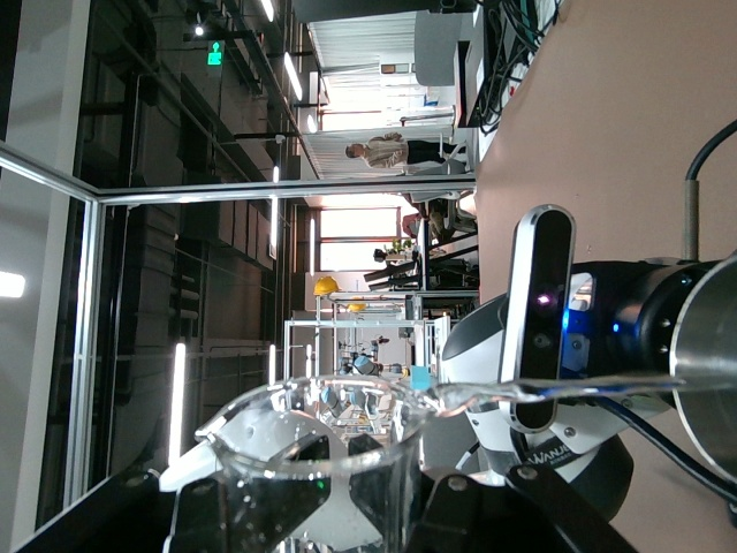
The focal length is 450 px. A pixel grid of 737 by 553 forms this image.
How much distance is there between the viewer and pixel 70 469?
1212 mm

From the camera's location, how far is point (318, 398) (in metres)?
0.132

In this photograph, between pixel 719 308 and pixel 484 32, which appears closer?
pixel 719 308

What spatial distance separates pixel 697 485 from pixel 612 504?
0.224 meters

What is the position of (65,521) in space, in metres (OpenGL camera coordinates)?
(-0.059, -0.047, -0.086)

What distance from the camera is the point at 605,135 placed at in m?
0.510

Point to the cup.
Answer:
[317,462]

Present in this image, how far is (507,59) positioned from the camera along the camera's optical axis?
2.833ft

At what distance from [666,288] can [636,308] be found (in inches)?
0.51

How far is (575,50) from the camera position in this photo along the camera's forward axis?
1.941 ft

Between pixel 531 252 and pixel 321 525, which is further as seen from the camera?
pixel 531 252

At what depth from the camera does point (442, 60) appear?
244.3 cm

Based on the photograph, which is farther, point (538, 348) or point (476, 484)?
point (538, 348)

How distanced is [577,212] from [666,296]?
1.547ft

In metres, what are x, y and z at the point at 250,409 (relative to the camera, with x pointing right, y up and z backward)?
(-0.033, -0.036, -0.121)

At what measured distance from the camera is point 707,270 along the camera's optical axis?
6.47 inches

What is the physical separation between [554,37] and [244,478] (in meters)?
0.759

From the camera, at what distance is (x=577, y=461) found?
212 millimetres
